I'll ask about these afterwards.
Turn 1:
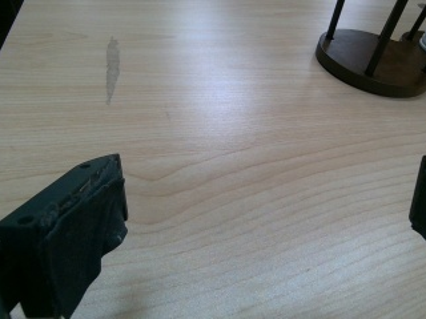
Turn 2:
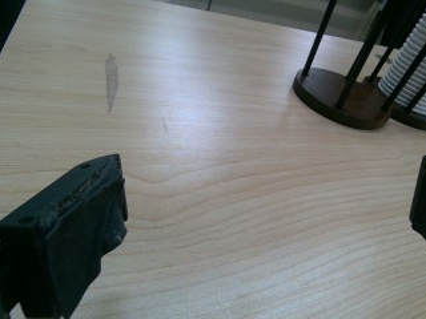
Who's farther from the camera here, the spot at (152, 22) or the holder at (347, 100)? The spot at (152, 22)
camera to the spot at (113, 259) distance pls Approx. 12.6 cm
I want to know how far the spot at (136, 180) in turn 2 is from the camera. Approx. 16.2 cm
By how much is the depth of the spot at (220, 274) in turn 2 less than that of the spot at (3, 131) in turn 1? 3.5 cm
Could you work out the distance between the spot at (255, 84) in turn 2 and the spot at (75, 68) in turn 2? Approx. 16.0 cm
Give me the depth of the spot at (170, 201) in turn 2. Approx. 15.6 cm
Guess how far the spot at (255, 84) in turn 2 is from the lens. Approx. 29.0 cm
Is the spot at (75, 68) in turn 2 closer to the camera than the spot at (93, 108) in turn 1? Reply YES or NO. NO
